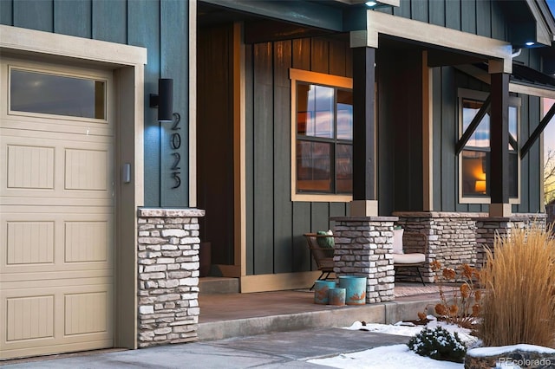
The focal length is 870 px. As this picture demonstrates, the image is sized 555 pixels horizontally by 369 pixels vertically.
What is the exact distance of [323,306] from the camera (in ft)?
32.3

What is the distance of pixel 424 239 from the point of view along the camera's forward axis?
13.5 m

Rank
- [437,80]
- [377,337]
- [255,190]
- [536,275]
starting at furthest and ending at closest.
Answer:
[437,80], [255,190], [377,337], [536,275]

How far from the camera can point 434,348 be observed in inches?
286

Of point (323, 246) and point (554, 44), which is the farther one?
point (554, 44)

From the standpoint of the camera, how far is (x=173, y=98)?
8117 millimetres

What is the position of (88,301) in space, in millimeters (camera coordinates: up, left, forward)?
(-1034, 1660, 7648)

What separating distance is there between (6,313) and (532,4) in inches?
349

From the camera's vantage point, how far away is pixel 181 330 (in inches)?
313

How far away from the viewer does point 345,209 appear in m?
12.8

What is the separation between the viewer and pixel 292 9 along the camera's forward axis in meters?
10.0

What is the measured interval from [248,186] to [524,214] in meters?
6.53

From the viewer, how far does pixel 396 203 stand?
1397 cm

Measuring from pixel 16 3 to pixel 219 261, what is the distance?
5382mm

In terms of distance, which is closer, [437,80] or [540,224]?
[540,224]

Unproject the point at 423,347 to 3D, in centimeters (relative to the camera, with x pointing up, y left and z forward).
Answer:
(-138, -123, 734)

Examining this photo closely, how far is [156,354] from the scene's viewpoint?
7371 millimetres

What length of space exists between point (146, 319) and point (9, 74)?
95.2 inches

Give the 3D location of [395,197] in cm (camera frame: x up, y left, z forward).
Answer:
(-20, -189, 1399)

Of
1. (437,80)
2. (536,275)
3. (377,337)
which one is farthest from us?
(437,80)

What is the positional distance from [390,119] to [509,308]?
291 inches

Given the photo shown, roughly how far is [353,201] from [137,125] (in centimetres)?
358

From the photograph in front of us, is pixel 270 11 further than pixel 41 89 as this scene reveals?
Yes
